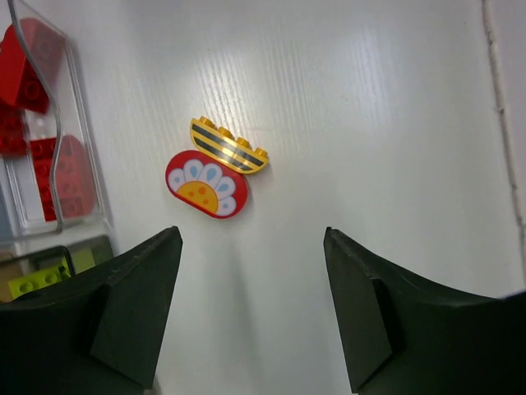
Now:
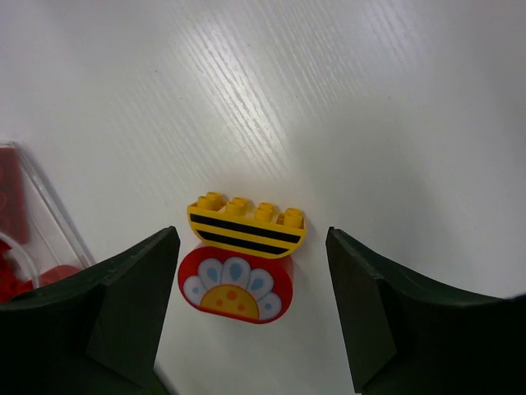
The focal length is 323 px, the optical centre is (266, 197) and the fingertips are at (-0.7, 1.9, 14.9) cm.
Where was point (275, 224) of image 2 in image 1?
[248, 149]
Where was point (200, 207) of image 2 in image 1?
[200, 122]
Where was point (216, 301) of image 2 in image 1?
[189, 192]
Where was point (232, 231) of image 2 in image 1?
[218, 145]
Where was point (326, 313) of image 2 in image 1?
[263, 224]
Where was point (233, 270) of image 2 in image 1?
[210, 172]
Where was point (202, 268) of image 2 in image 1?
[187, 165]
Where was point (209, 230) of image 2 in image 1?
[202, 139]
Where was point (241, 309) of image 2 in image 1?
[205, 202]
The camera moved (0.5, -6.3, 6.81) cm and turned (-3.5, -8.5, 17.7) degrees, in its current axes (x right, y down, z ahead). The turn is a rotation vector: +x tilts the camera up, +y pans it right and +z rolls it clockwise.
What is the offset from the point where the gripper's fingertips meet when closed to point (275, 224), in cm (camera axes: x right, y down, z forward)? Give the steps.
Same point in image 1: (248, 149)
Lens distortion: small
Without the rotation = (248, 149) rotated by (3.5, 8.5, -17.7) degrees = (278, 129)
Parallax in y = 129 - 224 = -95 px
Pixels from centre = 129 - 197 = -68 px
Depth = (focal length × move down - pixels from centre × move ahead) / parallax = (323 × (-6.3) - (-68) × 6.81) / (-95) = (-2034.9 - (-463.08)) / (-95) = -1571.82 / (-95) = 16.5 cm
Right of the camera = (x - centre x) × depth / focal length = (275 - 266) × 16.5 / 323 = 0.5 cm
Down from the camera = (y - centre y) × depth / focal length = (224 - 197) × 16.5 / 323 = 1.4 cm
Offset = (right, down, depth) - fingertips = (0.5, 1.4, 16.5) - (-0.7, 1.9, 14.9) = (1.2, -0.5, 1.6) cm
Would the fingertips close on that exact spot? maybe
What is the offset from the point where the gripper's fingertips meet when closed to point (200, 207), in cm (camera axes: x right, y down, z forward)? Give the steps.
Same point in image 1: (200, 122)
Lens distortion: small
Without the rotation = (200, 122) rotated by (3.5, 8.5, -17.7) degrees = (225, 119)
Parallax in y = 119 - 207 = -88 px
Pixels from centre = 119 - 197 = -78 px
Depth = (focal length × move down - pixels from centre × move ahead) / parallax = (323 × (-6.3) - (-78) × 6.81) / (-88) = (-2034.9 - (-531.18)) / (-88) = -1503.72 / (-88) = 17.1 cm
Right of the camera = (x - centre x) × depth / focal length = (200 - 266) × 17.1 / 323 = -3.5 cm
Down from the camera = (y - centre y) × depth / focal length = (207 - 197) × 17.1 / 323 = 0.5 cm
Offset = (right, down, depth) - fingertips = (-3.5, 0.5, 17.1) - (-0.7, 1.9, 14.9) = (-2.8, -1.4, 2.2) cm
Would the fingertips close on that exact spot? no
